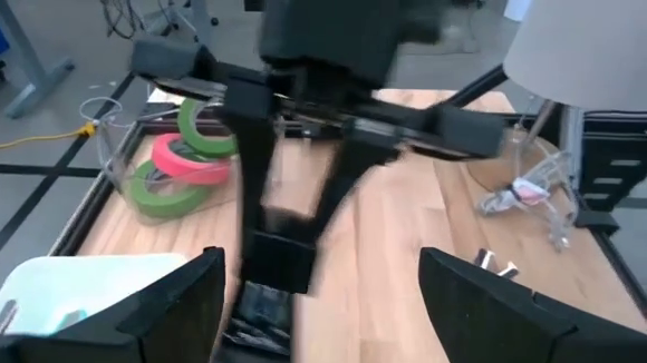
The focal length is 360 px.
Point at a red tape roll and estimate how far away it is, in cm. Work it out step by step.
Pixel: (199, 173)
Opposite edges: (154, 143), (221, 181)
Span in pixels = √((221 − 154)² + (181 − 143)²) = 77 px
True span ≈ 11.5 cm
Depth = focal length × true span ÷ span in pixels = 360 × 11.5 ÷ 77 = 53.8 cm
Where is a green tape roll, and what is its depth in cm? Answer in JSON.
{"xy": [214, 148], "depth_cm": 55.3}
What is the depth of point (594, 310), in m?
0.432
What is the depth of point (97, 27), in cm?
320.2
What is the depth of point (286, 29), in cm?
14.6
